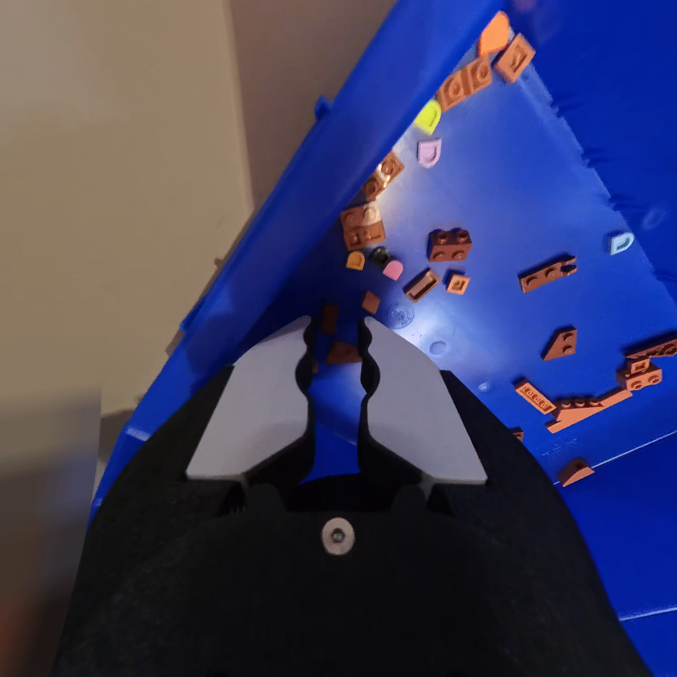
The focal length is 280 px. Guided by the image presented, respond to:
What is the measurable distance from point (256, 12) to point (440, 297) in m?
0.122

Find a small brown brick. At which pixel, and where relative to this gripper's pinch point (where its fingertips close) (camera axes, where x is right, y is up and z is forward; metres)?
(342, 353), offset (0.003, -0.017, 0.008)

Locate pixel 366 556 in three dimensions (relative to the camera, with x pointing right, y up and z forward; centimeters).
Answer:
(0.5, -3.6, 4.7)

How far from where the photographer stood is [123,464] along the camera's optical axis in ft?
0.367

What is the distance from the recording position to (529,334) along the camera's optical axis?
14.9 centimetres

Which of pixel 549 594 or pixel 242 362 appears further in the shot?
pixel 242 362

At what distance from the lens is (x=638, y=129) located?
83 mm

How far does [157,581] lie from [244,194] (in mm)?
121

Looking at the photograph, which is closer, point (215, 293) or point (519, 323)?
point (215, 293)

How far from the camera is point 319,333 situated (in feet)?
0.488

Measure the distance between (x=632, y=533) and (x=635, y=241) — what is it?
0.186 meters

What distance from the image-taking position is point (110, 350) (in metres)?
0.160

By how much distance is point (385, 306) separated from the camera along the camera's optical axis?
0.141 meters

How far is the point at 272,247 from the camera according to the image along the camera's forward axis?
78 millimetres

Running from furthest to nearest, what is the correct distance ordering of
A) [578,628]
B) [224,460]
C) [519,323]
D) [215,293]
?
[519,323] > [215,293] > [224,460] > [578,628]

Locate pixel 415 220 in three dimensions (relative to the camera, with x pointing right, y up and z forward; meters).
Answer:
(0.032, 0.049, 0.119)

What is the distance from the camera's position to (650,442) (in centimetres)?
19.6

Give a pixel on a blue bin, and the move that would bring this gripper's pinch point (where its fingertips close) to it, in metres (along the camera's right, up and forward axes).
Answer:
[256, 256], offset (-0.022, 0.014, -0.064)

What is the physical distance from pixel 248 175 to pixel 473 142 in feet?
0.282
